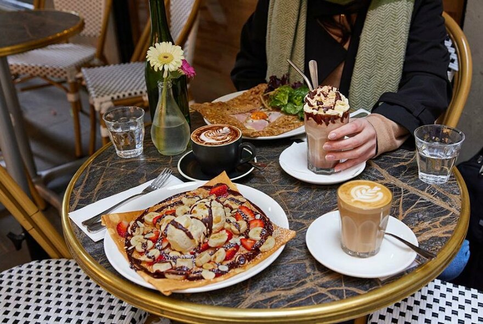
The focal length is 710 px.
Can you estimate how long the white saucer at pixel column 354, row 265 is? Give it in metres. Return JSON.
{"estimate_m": 0.152}
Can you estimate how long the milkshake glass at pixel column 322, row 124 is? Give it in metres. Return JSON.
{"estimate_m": 0.141}
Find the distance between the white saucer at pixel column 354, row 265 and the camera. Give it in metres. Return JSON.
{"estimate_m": 0.956}
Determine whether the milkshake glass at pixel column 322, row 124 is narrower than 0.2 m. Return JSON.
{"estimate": true}
